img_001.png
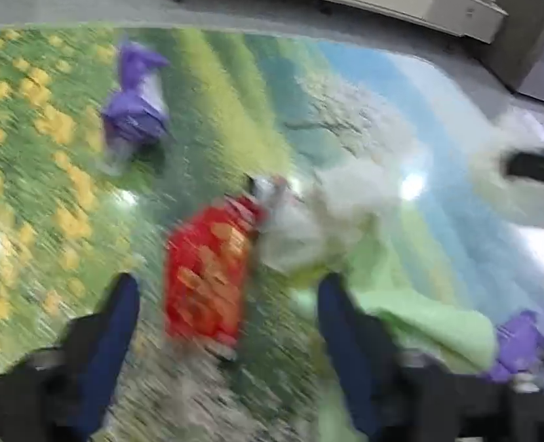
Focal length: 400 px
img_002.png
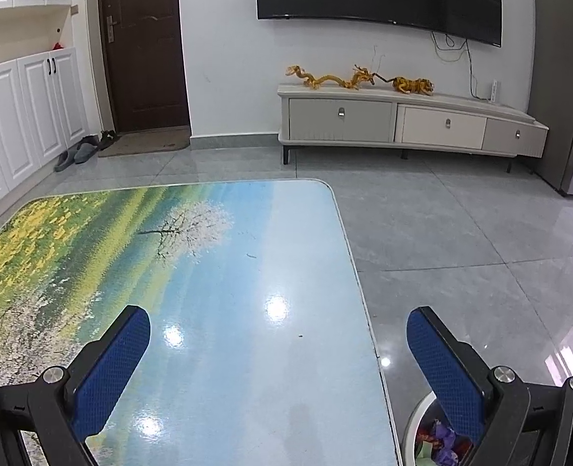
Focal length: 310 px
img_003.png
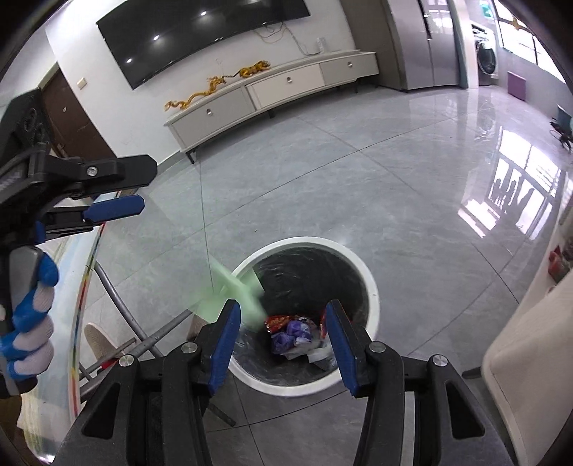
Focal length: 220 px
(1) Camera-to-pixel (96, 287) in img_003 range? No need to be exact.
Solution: 1069 mm.
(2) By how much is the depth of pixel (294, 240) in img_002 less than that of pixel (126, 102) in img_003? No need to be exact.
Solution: 804 mm.
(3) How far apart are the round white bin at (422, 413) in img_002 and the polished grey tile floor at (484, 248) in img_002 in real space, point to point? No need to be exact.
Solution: 957 mm.
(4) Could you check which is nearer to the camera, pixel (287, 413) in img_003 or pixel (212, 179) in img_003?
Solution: Pixel (287, 413) in img_003.
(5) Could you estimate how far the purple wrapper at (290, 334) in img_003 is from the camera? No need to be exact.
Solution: 411 mm.
